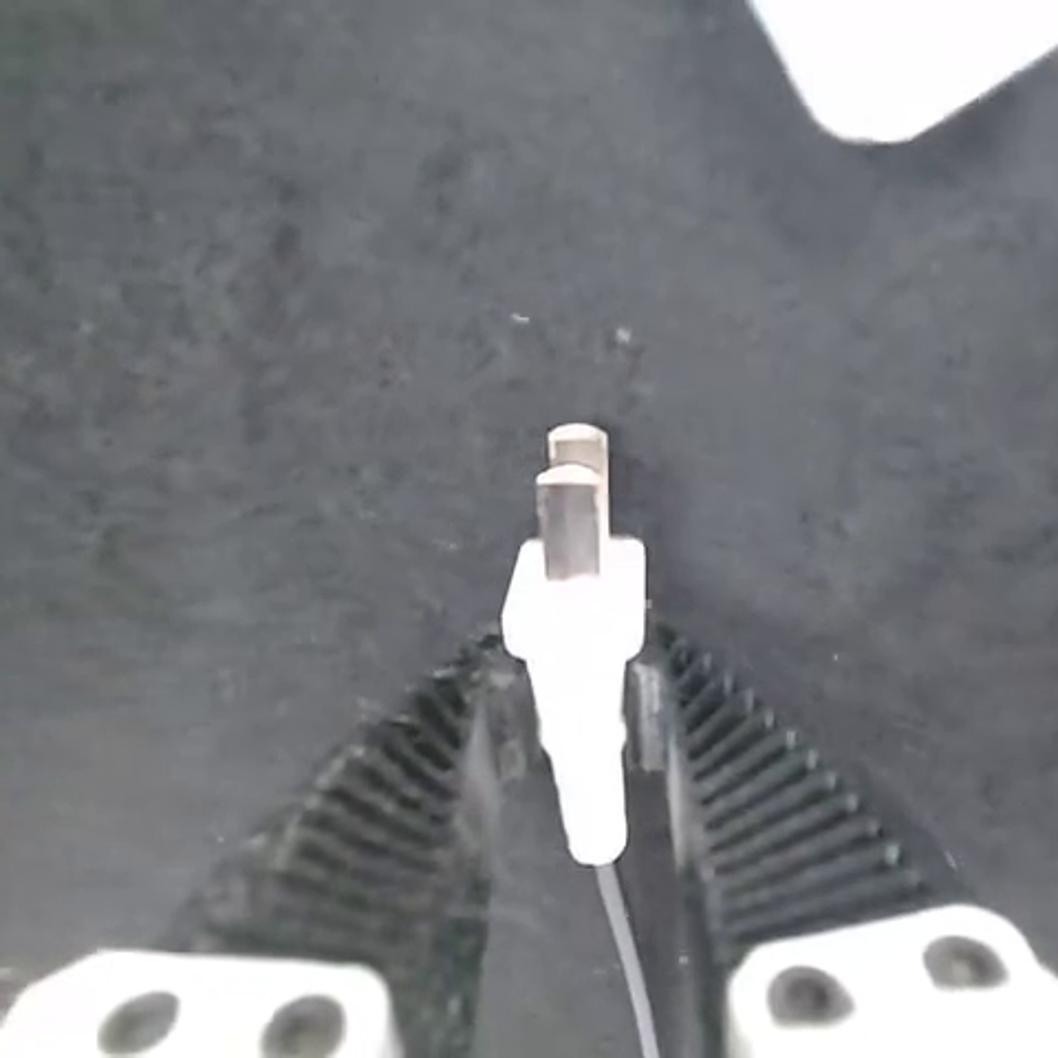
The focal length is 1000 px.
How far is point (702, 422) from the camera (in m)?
0.114
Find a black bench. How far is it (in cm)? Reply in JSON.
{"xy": [223, 265], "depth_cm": 10.5}
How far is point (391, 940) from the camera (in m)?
0.081
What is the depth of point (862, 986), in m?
0.074
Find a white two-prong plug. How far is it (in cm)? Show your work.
Location: (576, 629)
Edge pixels: (505, 645), (642, 645)
Span in the image = 642 - 505 = 137 px
Physical span ≈ 1.5 cm
Depth = focal length × physical span / span in the image = 1000 × 1.5 / 137 = 10.9 cm
